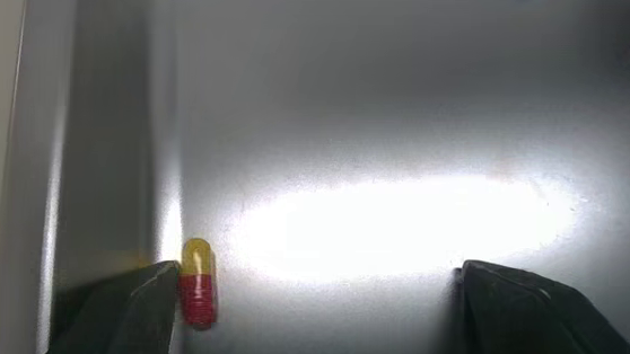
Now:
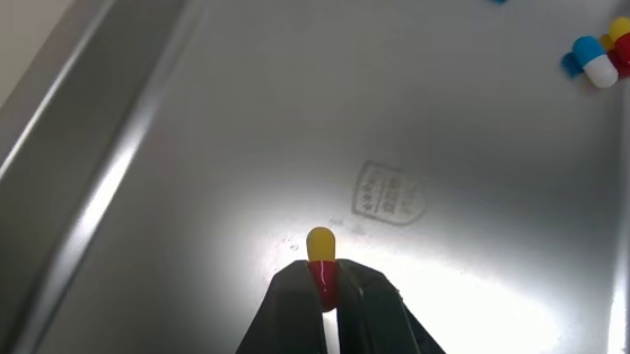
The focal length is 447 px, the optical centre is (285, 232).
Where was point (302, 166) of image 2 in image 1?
[407, 325]
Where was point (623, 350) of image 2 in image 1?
out of view
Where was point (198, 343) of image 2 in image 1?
out of view
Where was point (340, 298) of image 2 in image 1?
on the gripper
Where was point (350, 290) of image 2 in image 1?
on the gripper
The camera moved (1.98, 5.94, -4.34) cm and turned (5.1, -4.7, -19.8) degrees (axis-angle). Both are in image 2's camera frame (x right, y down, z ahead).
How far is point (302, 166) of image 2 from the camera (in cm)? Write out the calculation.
Same point in image 1: (407, 325)
Lens distortion: small
With the camera's turn undone = (407, 325) rotated by (-5.1, 4.7, 19.8) degrees = (402, 414)
Shift in y = 414 - 166 = 248 px
Pixels from centre = 414 - 232 = 182 px
Depth = (focal length * move down - pixels from centre * move ahead) / shift = (447 * 5.94 - 182 * (-4.34)) / 248 = (2655.18 - (-789.88)) / 248 = 3445.06 / 248 = 13.9 cm
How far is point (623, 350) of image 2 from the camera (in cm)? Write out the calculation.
Same point in image 1: out of view, so can't triangulate
Depth by eye ≈ 11.8 cm
